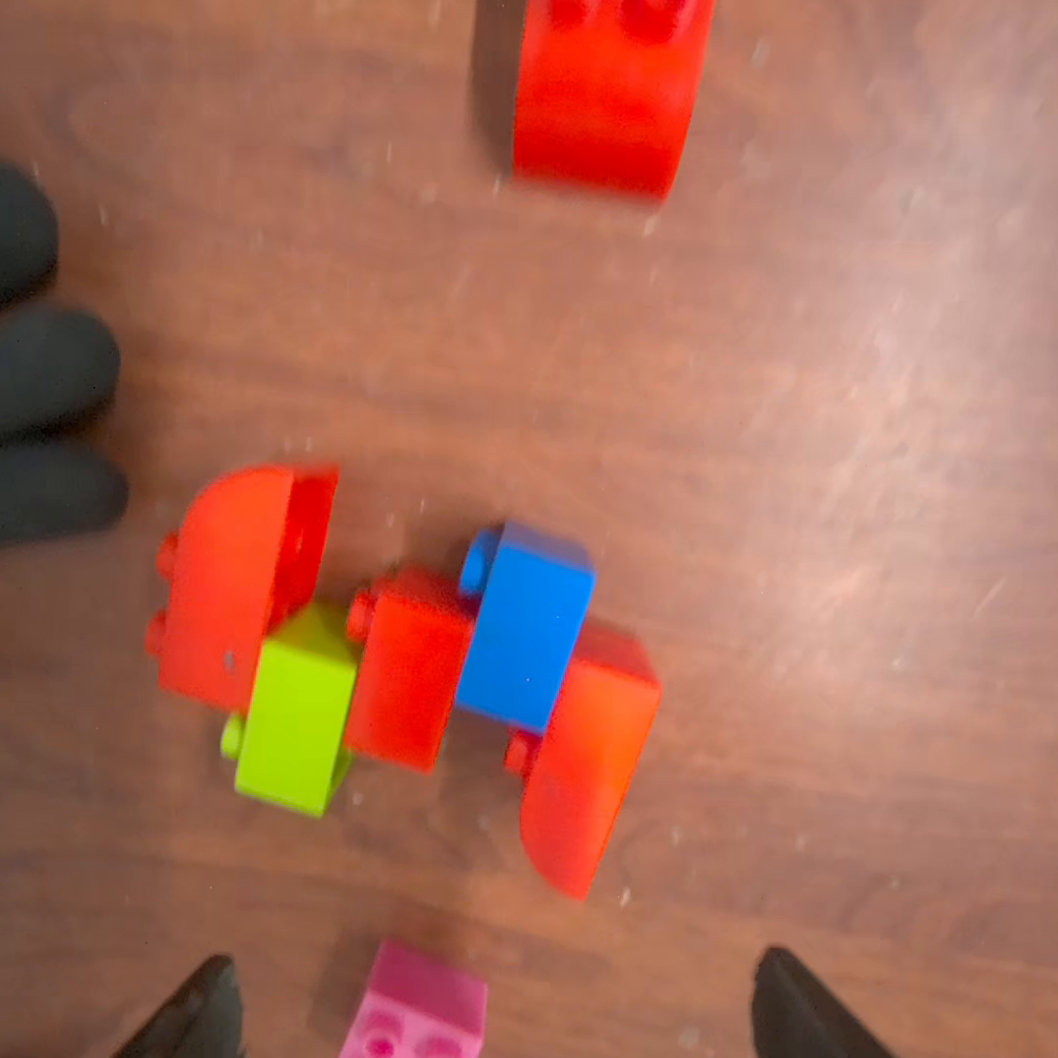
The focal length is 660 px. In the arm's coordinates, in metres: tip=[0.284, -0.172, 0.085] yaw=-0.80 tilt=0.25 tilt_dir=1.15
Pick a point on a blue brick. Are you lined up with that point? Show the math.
Blue brick: pixel (529, 576)
Going straight down, the gripper lands at: (525, 802)
Gap right in the image ≈ 0.001 m
Gap up in the image ≈ 0.045 m
Image right, in the arm's axes = (cos(yaw), sin(yaw)) = (cos(-0.80), sin(-0.80)) = (0.697, -0.717)
Image up, in the arm's axes = (-sin(yaw), cos(yaw)) = (0.717, 0.697)
Move = gap right * image right + gap up * image up = 0.001 * (0.697, -0.717) + 0.045 * (0.717, 0.697) = (0.033, 0.031) m
Goal = tip + move = (0.284, -0.172) + (0.033, 0.031) = (0.317, -0.141) m
Distance to move = sqrt(0.033^2 + 0.031^2) = 0.045 m
Lined up (within 0.02 m)? 0.045 >= 0.02, so no
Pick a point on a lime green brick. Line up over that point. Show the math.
Lime green brick: pixel (285, 748)
Going straight down, the gripper lands at: (525, 802)
Gap right in the image ≈ -0.050 m
Gap up in the image ≈ 0.011 m
Image right, in the arm's axes = (cos(yaw), sin(yaw)) = (cos(-0.80), sin(-0.80)) = (0.697, -0.717)
Image up, in the arm's axes = (-sin(yaw), cos(yaw)) = (0.717, 0.697)
Move = gap right * image right + gap up * image up = -0.050 * (0.697, -0.717) + 0.011 * (0.717, 0.697) = (-0.027, 0.044) m
Goal = tip + move = (0.284, -0.172) + (-0.027, 0.044) = (0.257, -0.128) m
Distance to move = sqrt((-0.027)^2 + 0.044^2) = 0.052 m
Lined up to begin with (within 0.02 m)? 0.052 >= 0.02, so no
